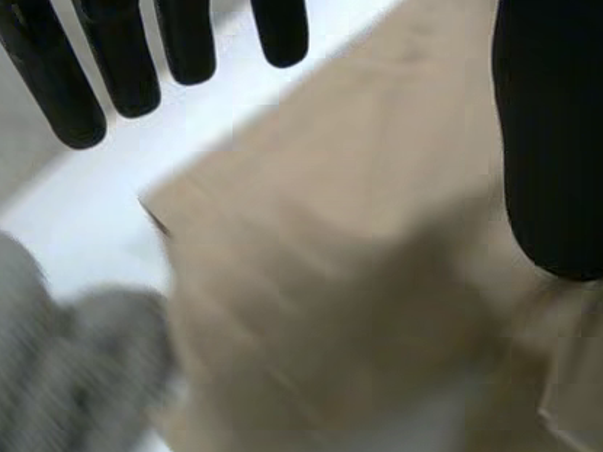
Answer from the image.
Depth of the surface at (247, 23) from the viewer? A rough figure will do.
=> 25 inches
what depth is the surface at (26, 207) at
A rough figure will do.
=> 22 inches
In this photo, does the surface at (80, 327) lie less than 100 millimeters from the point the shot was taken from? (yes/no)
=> No
